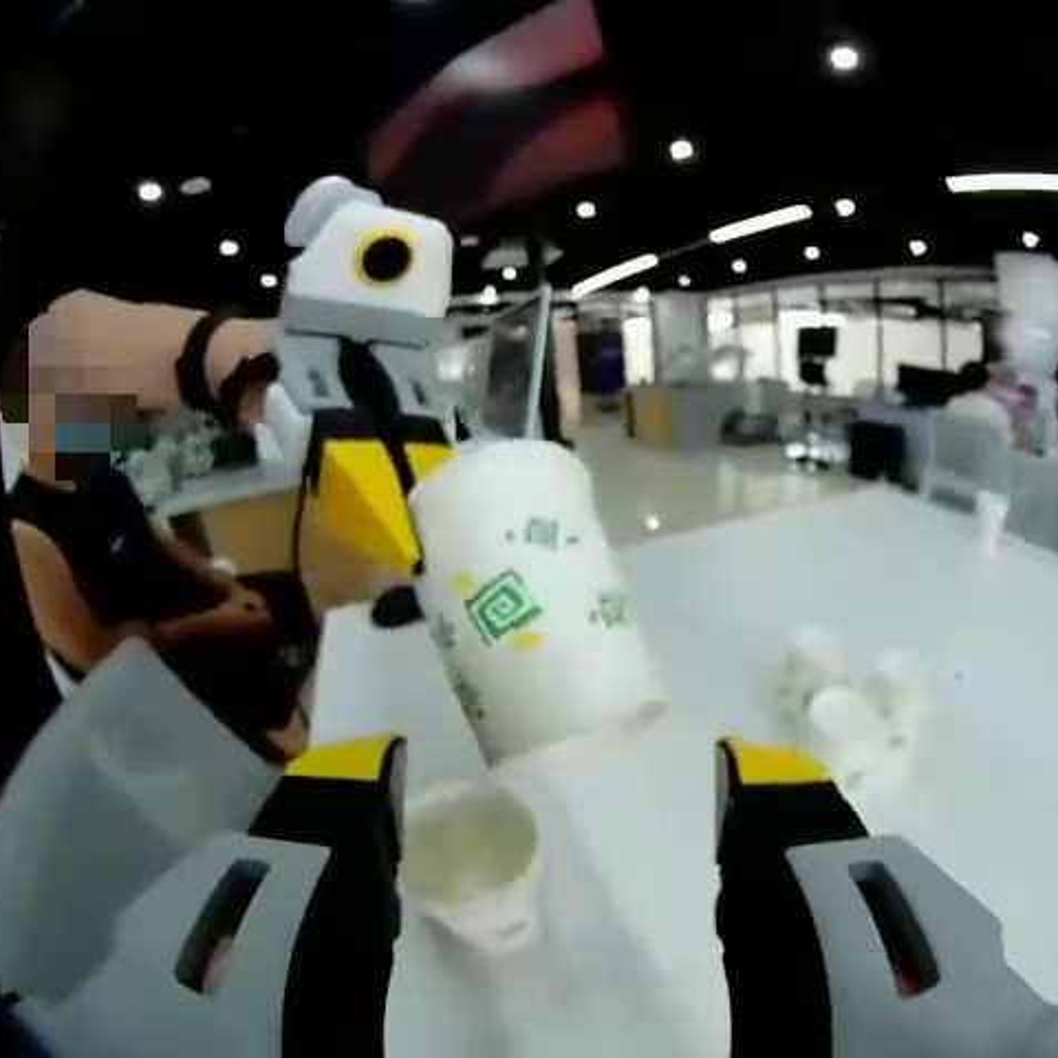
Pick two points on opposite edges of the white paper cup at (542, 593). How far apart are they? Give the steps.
Actual span ≈ 5.4 cm
Opposite edges: (430, 632), (616, 568)
Apparent span = √((616 - 430)² + (632 - 568)²) = 197 px
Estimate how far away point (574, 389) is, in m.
5.28
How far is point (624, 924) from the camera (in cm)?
19.7
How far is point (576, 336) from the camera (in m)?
5.17
